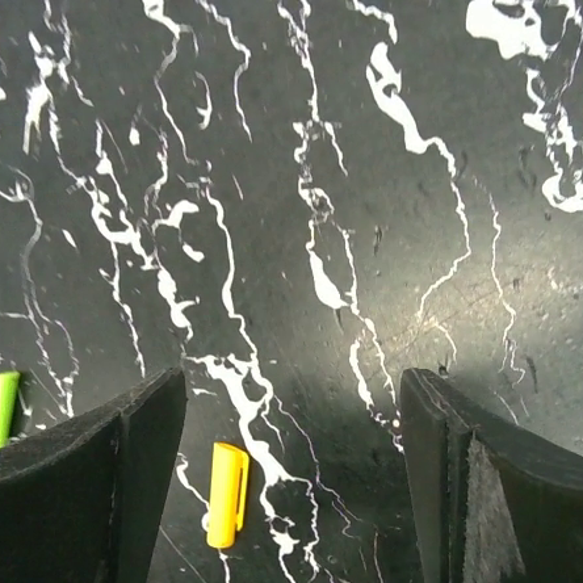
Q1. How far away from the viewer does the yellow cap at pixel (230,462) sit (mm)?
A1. 214mm.

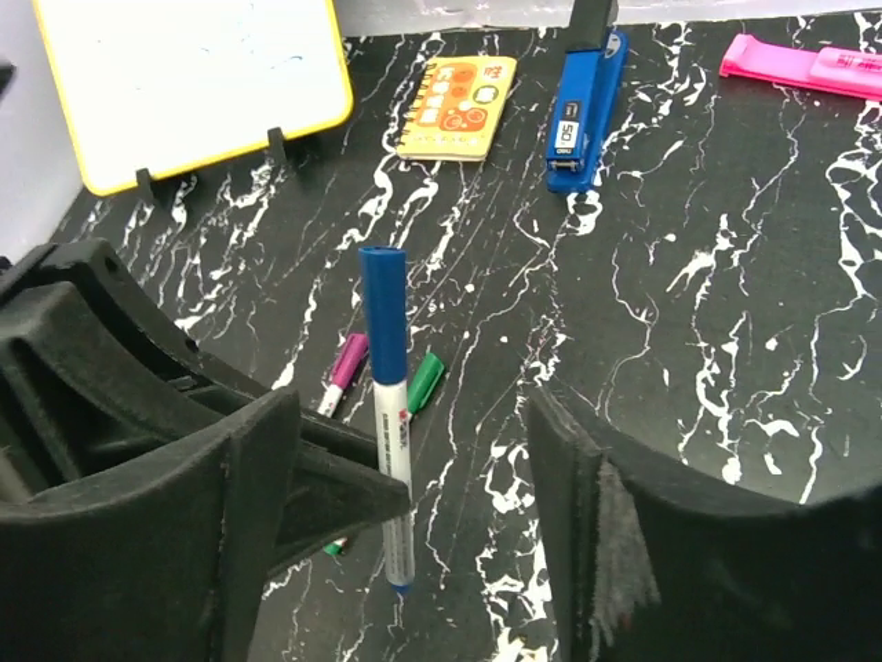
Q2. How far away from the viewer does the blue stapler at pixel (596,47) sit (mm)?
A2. 368mm.

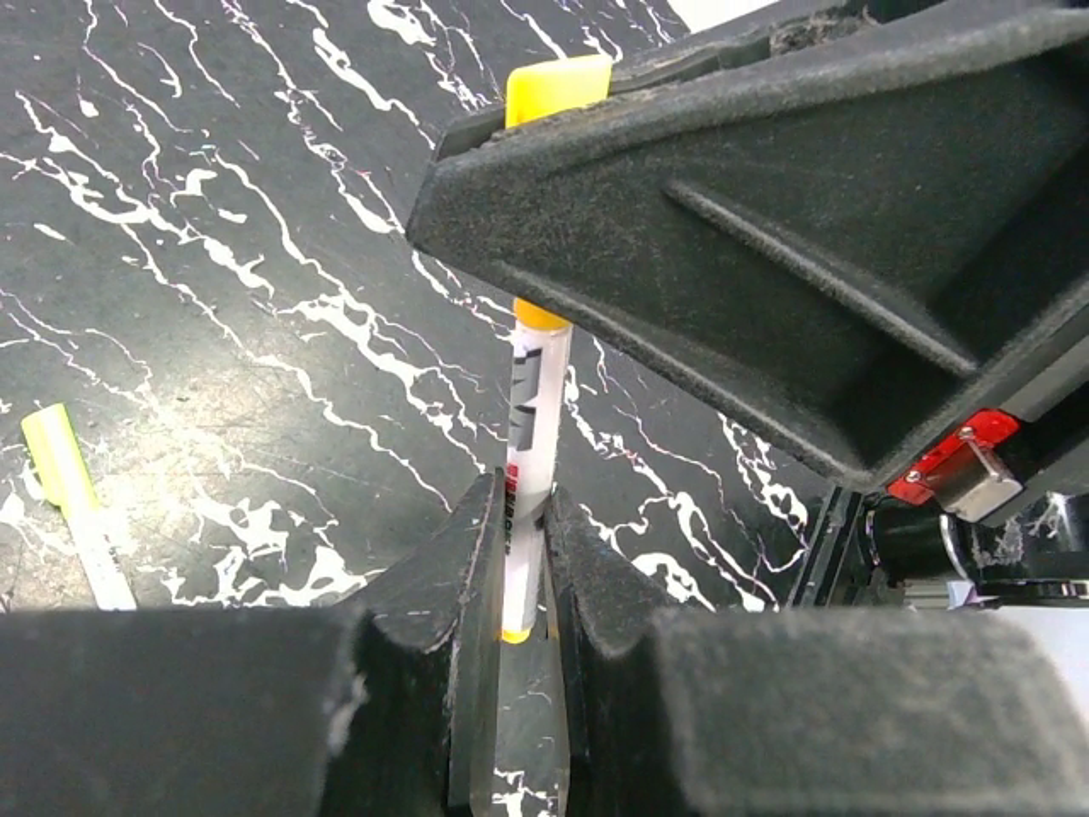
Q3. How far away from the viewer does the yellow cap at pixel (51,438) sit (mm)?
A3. 234mm.

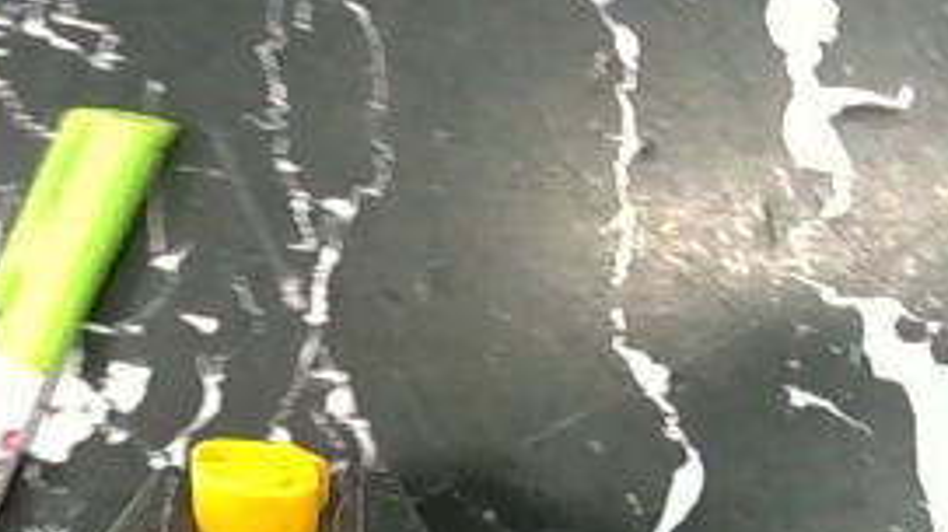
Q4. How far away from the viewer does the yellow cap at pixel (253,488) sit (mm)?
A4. 123mm.

